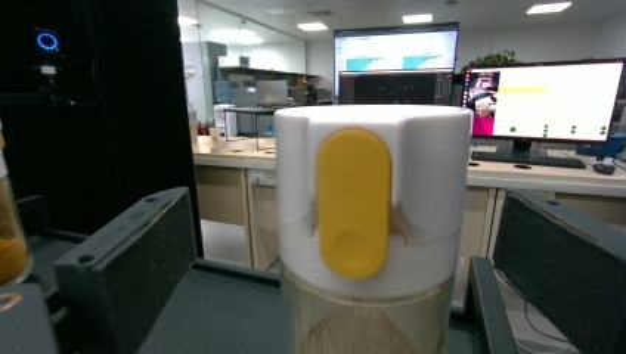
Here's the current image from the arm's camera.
Let me know the depth of pixel x=359, y=62. Round it. 410cm.
Let me know the depth of pixel x=108, y=133. Round it. 122cm.
Let me know the depth of pixel x=245, y=155. Round it. 172cm.
Let me know the depth of pixel x=554, y=21. Round it. 457cm.
